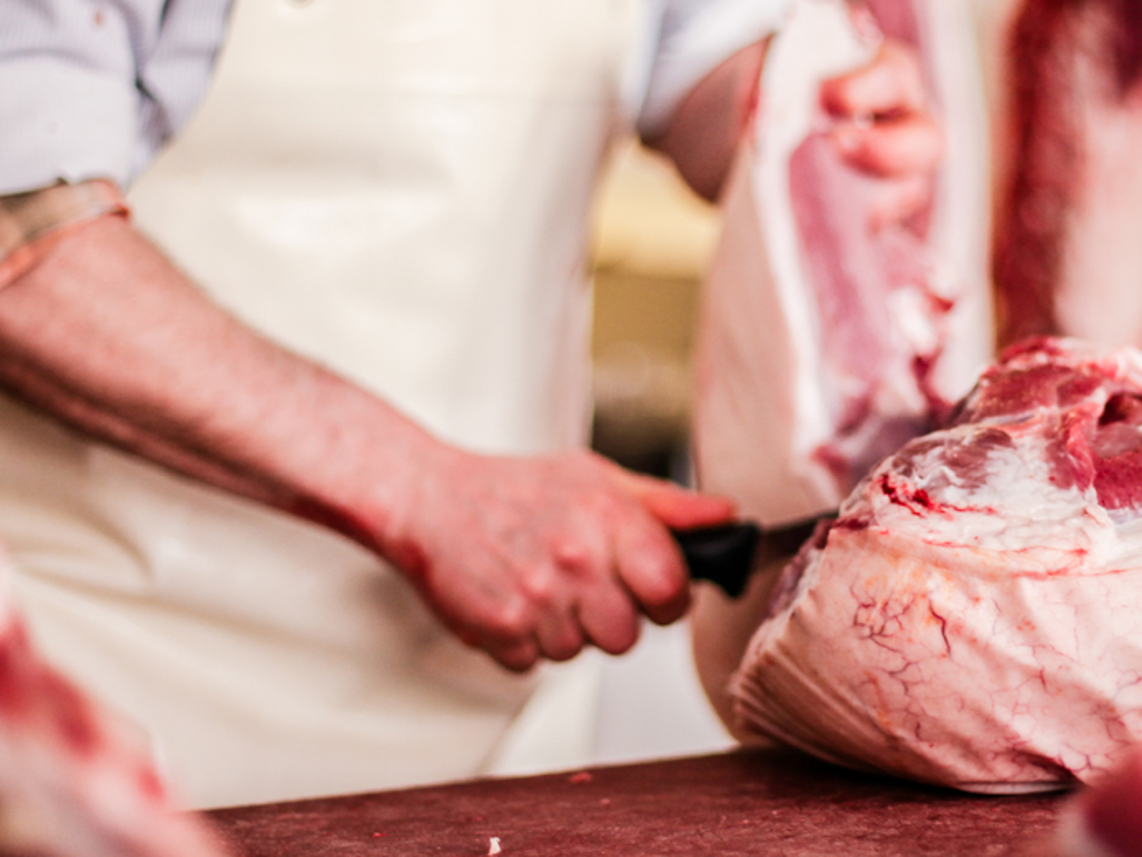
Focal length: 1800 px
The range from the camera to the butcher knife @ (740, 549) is 992 millimeters.
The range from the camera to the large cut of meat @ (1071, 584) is 790 millimeters.
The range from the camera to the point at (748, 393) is 1038 millimeters.
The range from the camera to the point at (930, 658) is 803 millimeters.
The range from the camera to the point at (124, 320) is 951 millimeters.
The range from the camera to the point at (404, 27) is 1191 millimeters.
